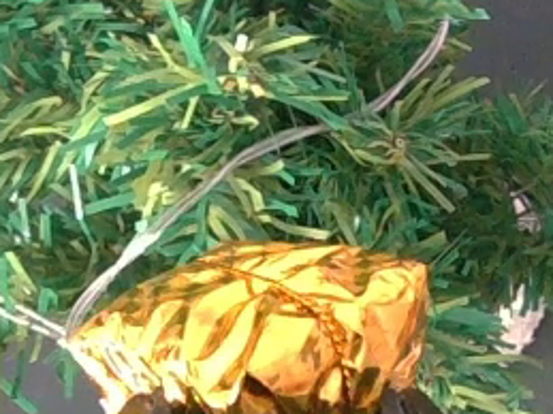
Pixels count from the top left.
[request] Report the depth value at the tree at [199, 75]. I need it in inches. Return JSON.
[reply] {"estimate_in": 5.7}
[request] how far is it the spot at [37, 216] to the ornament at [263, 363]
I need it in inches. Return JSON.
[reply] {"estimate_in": 4.6}
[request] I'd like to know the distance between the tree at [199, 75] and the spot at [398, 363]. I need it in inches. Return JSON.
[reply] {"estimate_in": 2.8}
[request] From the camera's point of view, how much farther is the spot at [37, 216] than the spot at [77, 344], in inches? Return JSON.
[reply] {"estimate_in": 3.6}
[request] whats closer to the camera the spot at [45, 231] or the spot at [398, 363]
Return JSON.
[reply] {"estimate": "spot at [398, 363]"}
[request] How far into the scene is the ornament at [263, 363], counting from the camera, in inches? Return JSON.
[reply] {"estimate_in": 3.4}
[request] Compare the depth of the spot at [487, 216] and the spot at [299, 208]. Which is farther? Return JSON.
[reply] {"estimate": "spot at [487, 216]"}
